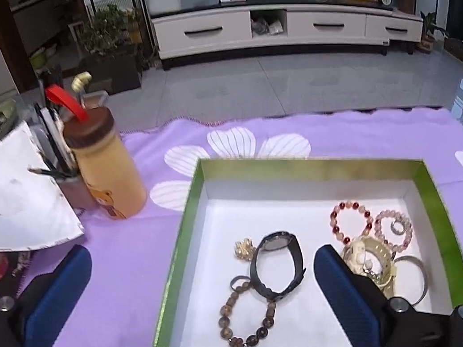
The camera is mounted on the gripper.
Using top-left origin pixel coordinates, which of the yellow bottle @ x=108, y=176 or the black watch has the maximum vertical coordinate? the black watch
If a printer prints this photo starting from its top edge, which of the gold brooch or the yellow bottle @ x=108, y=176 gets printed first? the yellow bottle
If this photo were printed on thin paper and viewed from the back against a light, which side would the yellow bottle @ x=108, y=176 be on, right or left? right
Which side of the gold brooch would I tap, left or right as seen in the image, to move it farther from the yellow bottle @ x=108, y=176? left
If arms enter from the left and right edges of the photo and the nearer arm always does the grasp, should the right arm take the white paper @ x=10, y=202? no
